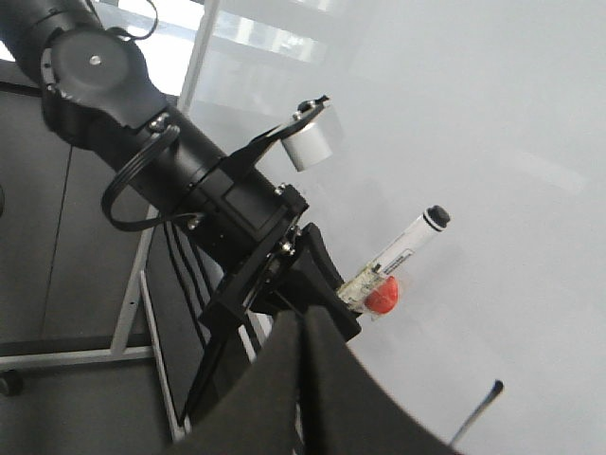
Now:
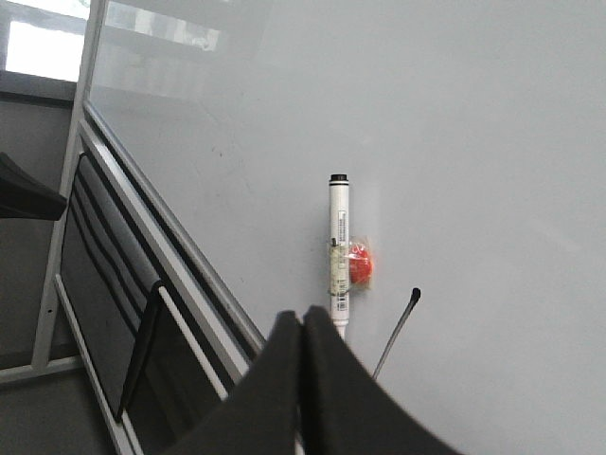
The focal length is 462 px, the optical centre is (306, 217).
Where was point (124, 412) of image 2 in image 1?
[186, 417]
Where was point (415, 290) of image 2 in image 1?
[497, 383]
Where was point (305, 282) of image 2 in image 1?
[376, 341]
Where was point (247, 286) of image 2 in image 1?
hidden
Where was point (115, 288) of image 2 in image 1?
[192, 298]
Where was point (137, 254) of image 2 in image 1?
[215, 270]
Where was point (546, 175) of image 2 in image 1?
out of view
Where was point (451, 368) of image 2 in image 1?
out of view
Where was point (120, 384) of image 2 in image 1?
[186, 392]
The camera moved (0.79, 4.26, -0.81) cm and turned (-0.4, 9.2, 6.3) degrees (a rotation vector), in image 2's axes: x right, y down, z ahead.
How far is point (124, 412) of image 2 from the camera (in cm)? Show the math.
In image 1: (186, 417)
Lens distortion: small
Corrected for the turn = (186, 417) rotated by (0.4, -9.2, -6.3) degrees = (128, 440)
Shift in y = 440 - 412 = 28 px
Pixels from centre = 440 - 217 = 223 px
Depth = (focal length × move down - pixels from centre × move ahead) / shift = (462 × 4.26 - 223 × (-0.81)) / 28 = (1968.12 - (-180.63)) / 28 = 2148.75 / 28 = 76.7 cm
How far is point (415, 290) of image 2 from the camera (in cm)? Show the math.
In image 1: (497, 383)
Lens distortion: small
Corrected for the turn = (497, 383) rotated by (0.4, -9.2, -6.3) degrees = (430, 354)
Shift in y = 354 - 290 = 64 px
Pixels from centre = 354 - 217 = 137 px
Depth = (focal length × move down - pixels from centre × move ahead) / shift = (462 × 4.26 - 137 × (-0.81)) / 64 = (1968.12 - (-110.97)) / 64 = 2079.09 / 64 = 32.5 cm
